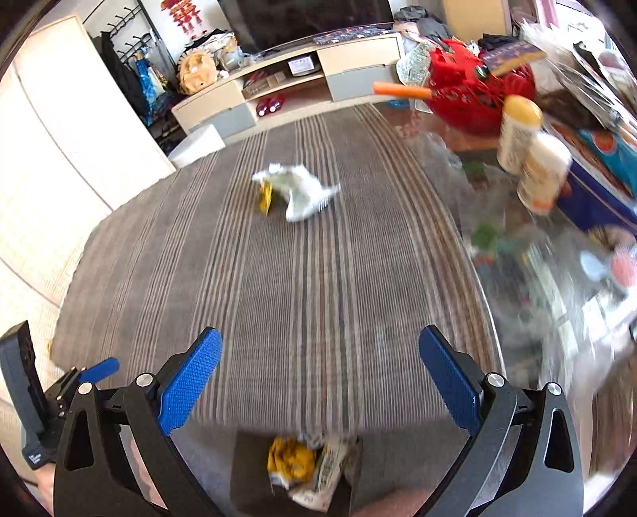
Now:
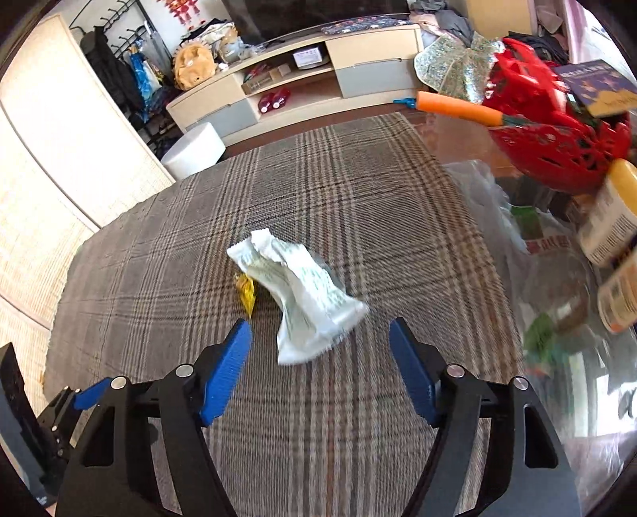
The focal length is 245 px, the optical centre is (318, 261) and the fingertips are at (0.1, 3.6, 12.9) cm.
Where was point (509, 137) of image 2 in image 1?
[434, 102]
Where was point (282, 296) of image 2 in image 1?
[290, 188]
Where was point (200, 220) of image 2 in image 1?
[225, 174]
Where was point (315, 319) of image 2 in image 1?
[311, 194]
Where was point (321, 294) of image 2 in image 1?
[315, 184]
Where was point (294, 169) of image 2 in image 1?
[294, 140]
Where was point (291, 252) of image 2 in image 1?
[295, 168]
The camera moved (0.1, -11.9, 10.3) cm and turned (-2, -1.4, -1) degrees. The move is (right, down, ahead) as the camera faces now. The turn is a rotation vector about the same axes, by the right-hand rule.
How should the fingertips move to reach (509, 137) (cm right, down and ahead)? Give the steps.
Match in image 1: (434, 102)
Lens distortion: too large to triangulate
Depth by eye ≈ 15.2 cm
Right of the camera ≈ 17.8 cm
Down from the camera ≈ -11.5 cm
From the fingertips = (right, down, depth) - fingertips = (17.8, -11.5, 15.2) - (0.1, 3.6, 12.9) = (17.7, -15.1, 2.3) cm
If I closed now, would that point be between the fingertips? no
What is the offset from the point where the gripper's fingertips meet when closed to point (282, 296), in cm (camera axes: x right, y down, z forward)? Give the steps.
Match in image 1: (290, 188)
Lens distortion: small
Corrected for the turn = (290, 188) rotated by (2, 1.4, 1) degrees = (297, 178)
Shift in y = 178 - 296 = -118 px
Pixels from centre = 178 - 261 = -83 px
Depth = (focal length * move down - pixels from centre * move ahead) / shift = (245 * (-11.9) - (-83) * 10.3) / (-118) = (-2915.5 - (-854.9)) / (-118) = -2060.6 / (-118) = 17.5 cm
Right of the camera = (x - centre x) * depth / focal length = (282 - 318) * 17.5 / 245 = -2.6 cm
Down from the camera = (y - centre y) * depth / focal length = (296 - 261) * 17.5 / 245 = 2.5 cm
From the fingertips = (right, down, depth) - fingertips = (-2.6, 2.5, 17.5) - (0.1, 3.6, 12.9) = (-2.7, -1.1, 4.6) cm
If I closed now, would that point be between the fingertips? no
